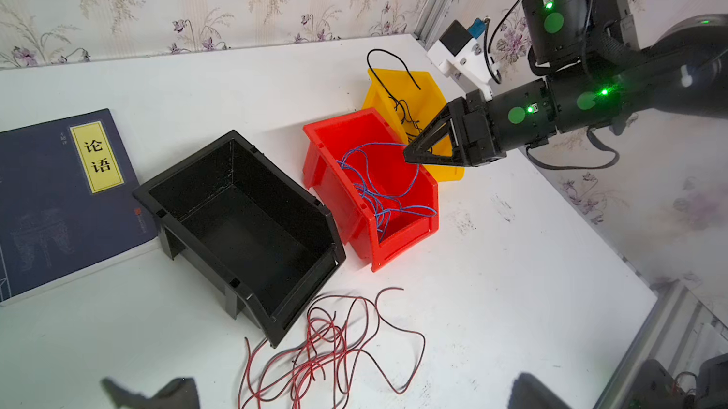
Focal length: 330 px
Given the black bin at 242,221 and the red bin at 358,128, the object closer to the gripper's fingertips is the black bin.
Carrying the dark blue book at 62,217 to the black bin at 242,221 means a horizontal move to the right in the frame.
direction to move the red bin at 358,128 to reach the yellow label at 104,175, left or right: left
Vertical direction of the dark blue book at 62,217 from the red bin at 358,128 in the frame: down
